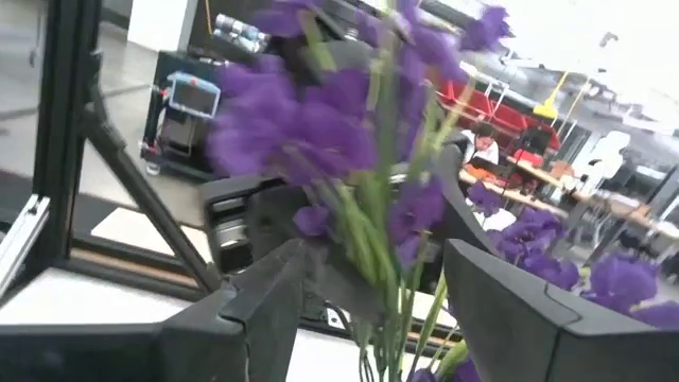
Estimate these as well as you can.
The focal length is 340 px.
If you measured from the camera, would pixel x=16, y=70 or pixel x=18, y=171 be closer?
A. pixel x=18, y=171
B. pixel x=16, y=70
A.
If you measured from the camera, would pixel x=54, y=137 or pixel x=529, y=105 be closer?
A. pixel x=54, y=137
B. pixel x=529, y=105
A.
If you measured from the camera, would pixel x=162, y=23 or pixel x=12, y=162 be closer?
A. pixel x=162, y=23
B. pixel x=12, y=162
B.
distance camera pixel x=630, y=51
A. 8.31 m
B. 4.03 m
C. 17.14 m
B.
